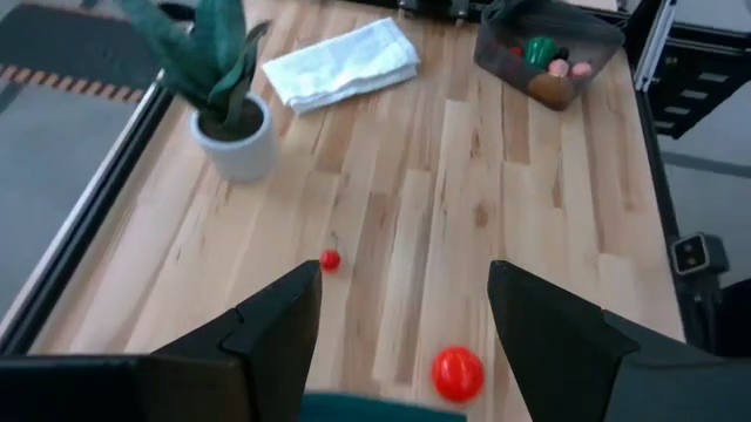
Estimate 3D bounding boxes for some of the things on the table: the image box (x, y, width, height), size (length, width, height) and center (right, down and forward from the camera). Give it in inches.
- red cherry: [432, 346, 53, 57]; [2.0, 1.9, 1.6]; [3.3, 6.8, 15.7] in
- white cloth: [263, 18, 157, 96]; [9.2, 4.9, 0.8]; [-1.9, -9.1, 24.2] in

